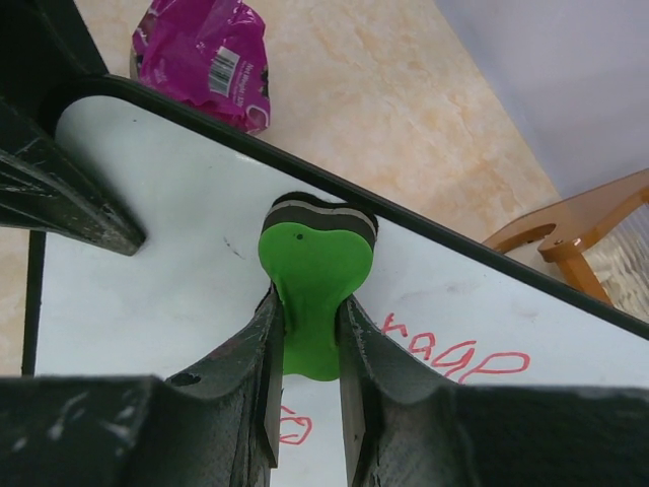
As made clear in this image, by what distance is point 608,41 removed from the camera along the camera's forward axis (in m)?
0.404

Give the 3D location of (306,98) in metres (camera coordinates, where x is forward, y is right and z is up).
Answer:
(0.429, -0.019, 0.160)

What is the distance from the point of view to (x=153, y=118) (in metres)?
0.122

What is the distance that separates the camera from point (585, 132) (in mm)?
467

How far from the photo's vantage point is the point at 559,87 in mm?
465

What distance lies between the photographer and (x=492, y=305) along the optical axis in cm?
16.0

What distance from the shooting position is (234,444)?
0.060 m

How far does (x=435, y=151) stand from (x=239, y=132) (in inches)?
15.03

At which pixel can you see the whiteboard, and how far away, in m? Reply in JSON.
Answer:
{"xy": [151, 274], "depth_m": 0.156}

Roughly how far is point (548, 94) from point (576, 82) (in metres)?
0.034

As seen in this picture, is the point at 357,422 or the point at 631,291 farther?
the point at 631,291

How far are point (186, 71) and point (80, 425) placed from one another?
12.65 inches

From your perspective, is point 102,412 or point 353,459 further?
point 353,459

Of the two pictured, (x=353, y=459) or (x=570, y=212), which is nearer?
(x=353, y=459)

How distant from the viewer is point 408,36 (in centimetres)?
49.5

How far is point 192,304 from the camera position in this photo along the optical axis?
0.537 ft

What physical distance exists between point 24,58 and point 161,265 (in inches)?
3.04

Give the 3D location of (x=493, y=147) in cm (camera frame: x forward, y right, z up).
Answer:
(49.6, 21.2, 12.5)
